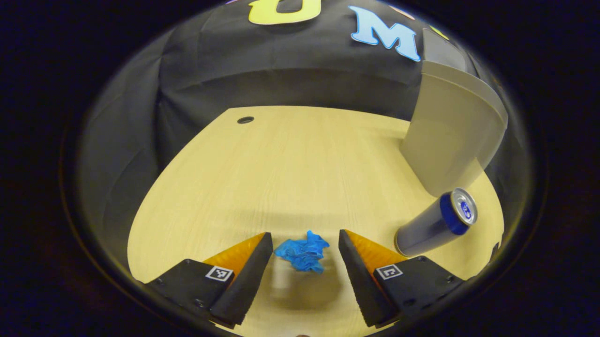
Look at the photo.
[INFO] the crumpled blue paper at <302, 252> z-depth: 156 mm
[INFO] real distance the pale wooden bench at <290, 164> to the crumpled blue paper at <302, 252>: 185 mm
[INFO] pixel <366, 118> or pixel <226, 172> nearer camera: pixel <226, 172>
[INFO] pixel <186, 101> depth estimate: 501 mm
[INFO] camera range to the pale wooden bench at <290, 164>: 287 mm
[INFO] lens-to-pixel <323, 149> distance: 325 mm
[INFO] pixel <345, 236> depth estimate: 130 mm
